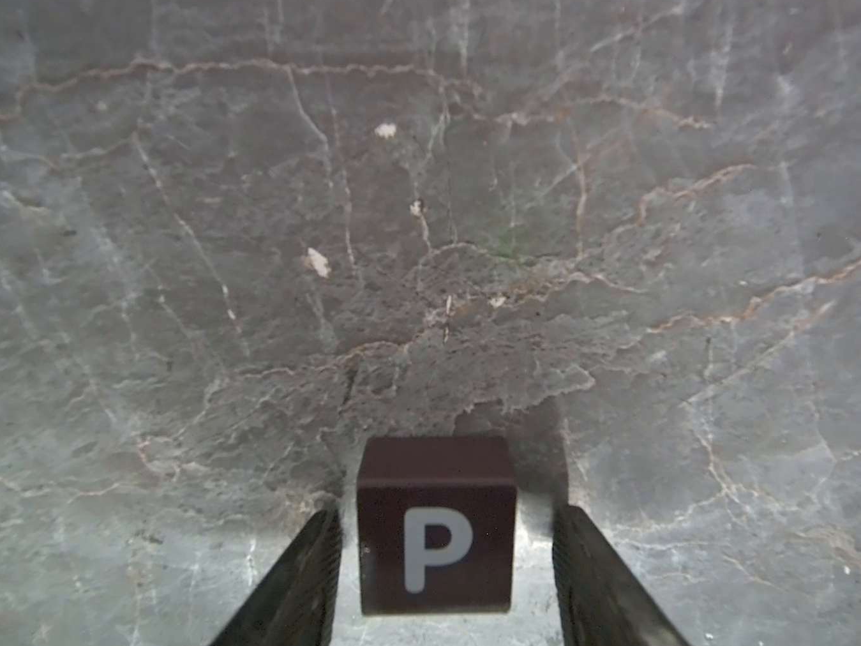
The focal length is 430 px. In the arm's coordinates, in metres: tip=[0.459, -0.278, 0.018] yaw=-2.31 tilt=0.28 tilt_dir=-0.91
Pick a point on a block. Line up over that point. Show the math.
Block: pixel (436, 487)
Going straight down, the gripper lands at: (447, 537)
Gap right in the image ≈ -0.003 m
Gap up in the image ≈ 0.021 m
Image right, in the arm's axes = (cos(yaw), sin(yaw)) = (cos(-2.31), sin(-2.31)) = (-0.674, -0.739)
Image up, in the arm's axes = (-sin(yaw), cos(yaw)) = (0.739, -0.674)
Move = gap right × image right + gap up × image up = -0.003 × (-0.674, -0.739) + 0.021 × (0.739, -0.674) = (0.018, -0.012) m
Target = tip + move = (0.459, -0.278) + (0.018, -0.012) = (0.477, -0.290) m
Length of the move = √(0.018² + (-0.012)²) = 0.022 m
Lined up to begin with (within 0.02 m)? 0.022 ≥ 0.02, so no
